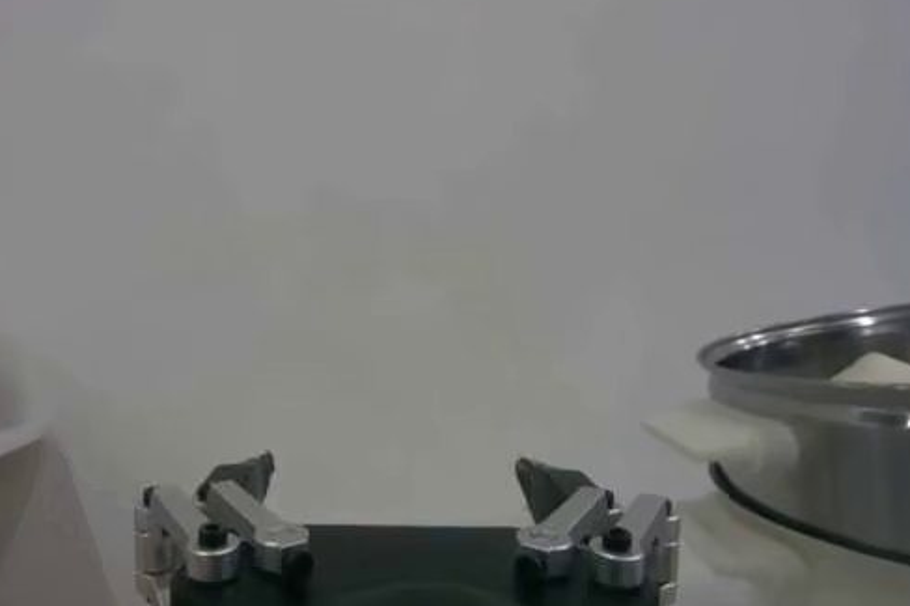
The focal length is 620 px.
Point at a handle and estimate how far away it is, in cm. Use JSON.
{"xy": [713, 433], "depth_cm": 30.3}
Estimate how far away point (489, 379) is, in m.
0.66
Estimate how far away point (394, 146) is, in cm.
65.5
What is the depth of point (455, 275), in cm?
65.6
